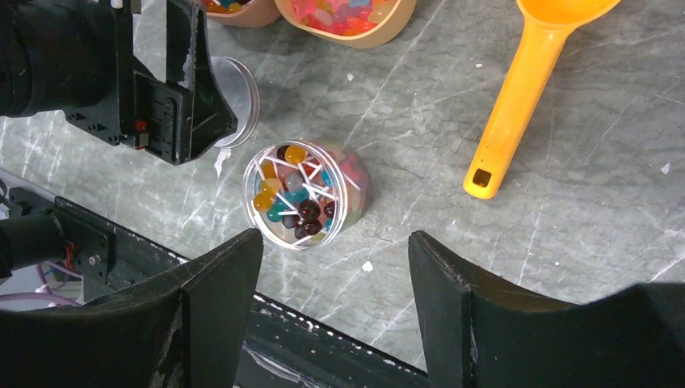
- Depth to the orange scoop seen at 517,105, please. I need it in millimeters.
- 215 mm
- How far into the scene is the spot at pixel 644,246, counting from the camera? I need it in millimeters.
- 230 mm
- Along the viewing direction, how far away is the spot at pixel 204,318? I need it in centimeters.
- 9.1 cm
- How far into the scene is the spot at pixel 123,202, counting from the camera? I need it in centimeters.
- 41.3 cm
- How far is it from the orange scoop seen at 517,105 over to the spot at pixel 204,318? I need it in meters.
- 0.207 m
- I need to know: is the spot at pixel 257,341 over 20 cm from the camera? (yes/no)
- Yes
